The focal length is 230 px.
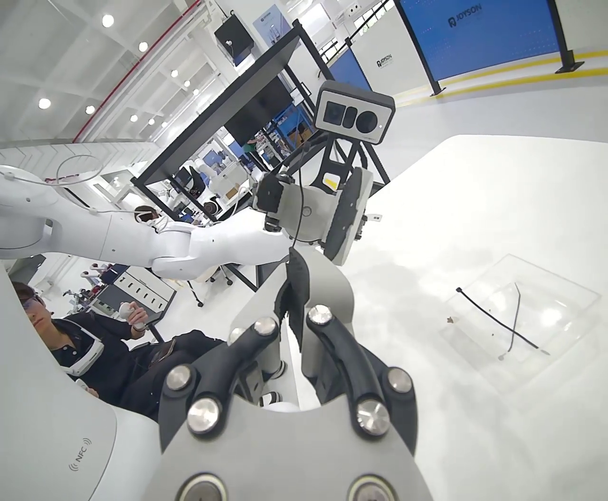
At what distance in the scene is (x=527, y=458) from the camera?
0.161m

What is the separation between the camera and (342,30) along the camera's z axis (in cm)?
324.8

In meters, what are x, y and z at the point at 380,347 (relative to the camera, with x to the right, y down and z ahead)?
(0.117, 0.130, 0.312)

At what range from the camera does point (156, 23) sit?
9.598 feet

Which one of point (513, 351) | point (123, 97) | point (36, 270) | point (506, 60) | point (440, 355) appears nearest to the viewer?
point (513, 351)

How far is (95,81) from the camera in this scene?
121.78 inches

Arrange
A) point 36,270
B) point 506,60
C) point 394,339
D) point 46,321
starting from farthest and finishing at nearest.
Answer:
point 36,270 > point 506,60 > point 46,321 > point 394,339

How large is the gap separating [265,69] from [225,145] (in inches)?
86.54

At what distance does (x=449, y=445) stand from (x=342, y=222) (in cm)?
22.7

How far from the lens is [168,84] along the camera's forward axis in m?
4.084

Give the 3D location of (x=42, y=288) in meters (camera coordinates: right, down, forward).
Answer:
(-3.663, 0.508, 3.212)

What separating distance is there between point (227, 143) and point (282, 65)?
239.6 centimetres

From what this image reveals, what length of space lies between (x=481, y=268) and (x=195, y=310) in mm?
2411

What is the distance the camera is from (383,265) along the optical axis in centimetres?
41.3

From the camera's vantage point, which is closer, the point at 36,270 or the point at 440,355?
the point at 440,355

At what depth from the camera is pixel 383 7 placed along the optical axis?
232.9cm

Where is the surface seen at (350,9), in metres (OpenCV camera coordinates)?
(0.838, -3.566, 3.050)

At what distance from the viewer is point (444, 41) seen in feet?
6.081

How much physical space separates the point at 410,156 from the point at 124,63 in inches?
167.92

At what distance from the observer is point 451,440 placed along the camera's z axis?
20.2 centimetres

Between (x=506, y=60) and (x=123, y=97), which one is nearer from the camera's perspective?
(x=506, y=60)

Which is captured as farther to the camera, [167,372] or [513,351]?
[167,372]

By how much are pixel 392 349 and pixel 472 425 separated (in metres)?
0.111
